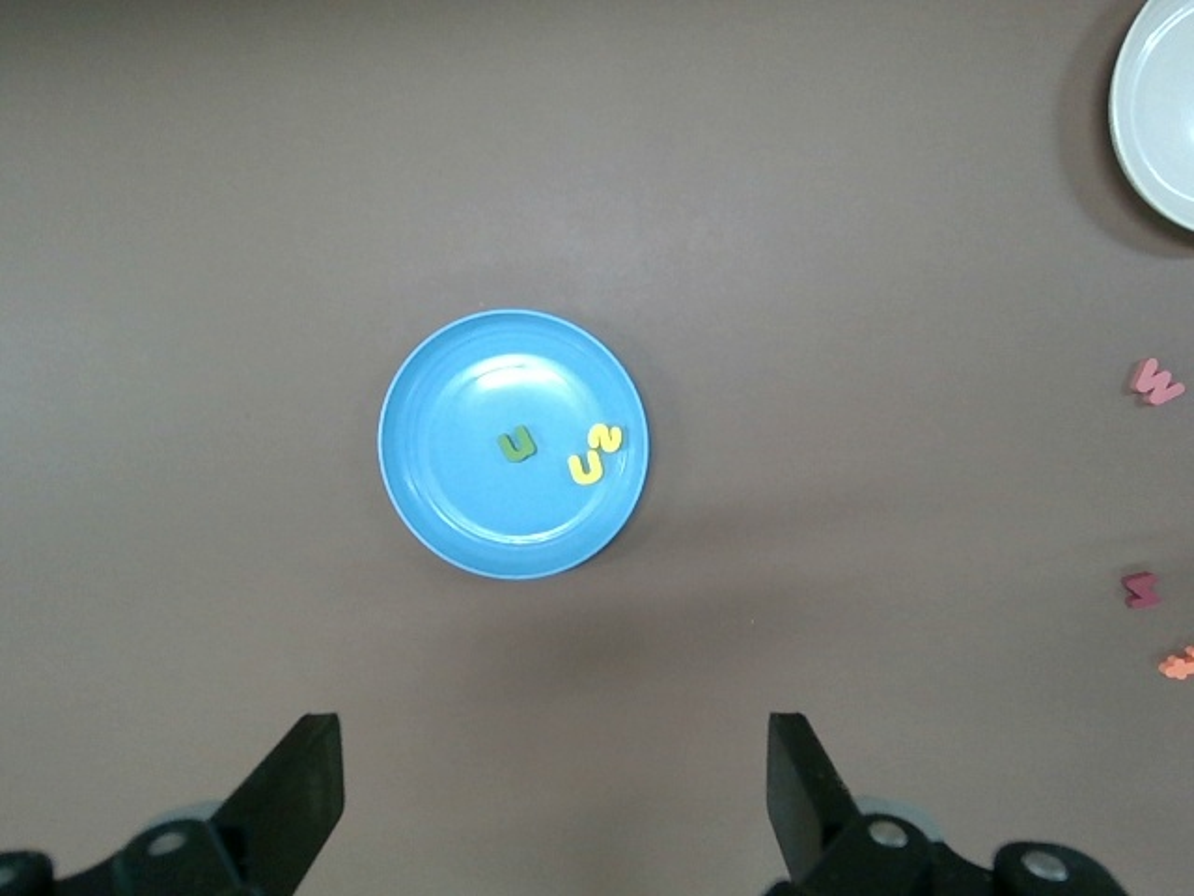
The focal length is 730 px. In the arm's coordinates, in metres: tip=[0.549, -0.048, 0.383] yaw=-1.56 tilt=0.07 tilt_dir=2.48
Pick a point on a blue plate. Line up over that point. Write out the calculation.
Blue plate: at (448, 495)
Spot straight below the gripper: (610, 468)
Gap right in the image ≈ -0.123 m
Gap up in the image ≈ -0.021 m
Image right, in the arm's axes = (cos(yaw), sin(yaw)) = (cos(-1.56), sin(-1.56)) = (0.011, -1.000)
Image up, in the arm's axes = (-sin(yaw), cos(yaw)) = (1.000, 0.011)
Move = gap right · image right + gap up · image up = -0.123 · (0.011, -1.000) + (-0.021) · (1.000, 0.011) = (-0.022, 0.123) m
Target = tip + move = (0.549, -0.048) + (-0.022, 0.123) = (0.527, 0.075) m
Distance to move = √((-0.022)² + 0.123²) = 0.125 m
Already lined up (within 0.02 m)? 0.125 ≥ 0.02, so no
